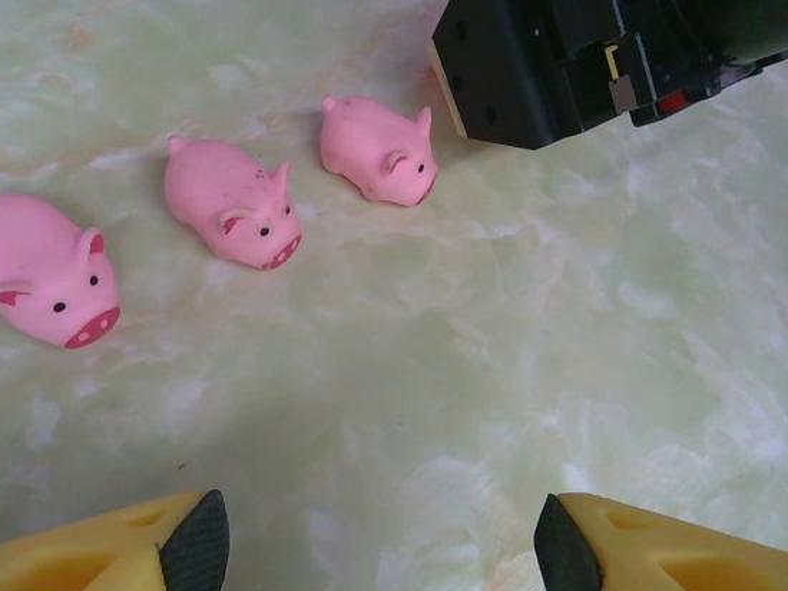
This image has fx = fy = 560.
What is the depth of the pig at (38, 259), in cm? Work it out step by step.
Physical size ≈ 3.3 cm
Edge pixels: (8, 321), (62, 213)
Apparent size = sqrt((62 - 8)^2 + (321 - 213)^2) = 121 px
Depth = focal length * physical size / apparent size = 560 * 3.3 / 121 = 15.3 cm
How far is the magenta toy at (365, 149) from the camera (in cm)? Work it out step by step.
Physical size ≈ 4.0 cm
Edge pixels: (322, 148), (432, 153)
Apparent size = sqrt((432 - 322)^2 + (153 - 148)^2) = 110 px
Depth = focal length * physical size / apparent size = 560 * 4.0 / 110 = 20.4 cm
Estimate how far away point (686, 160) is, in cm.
27.4
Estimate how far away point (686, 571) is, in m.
0.07
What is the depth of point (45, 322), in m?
0.15
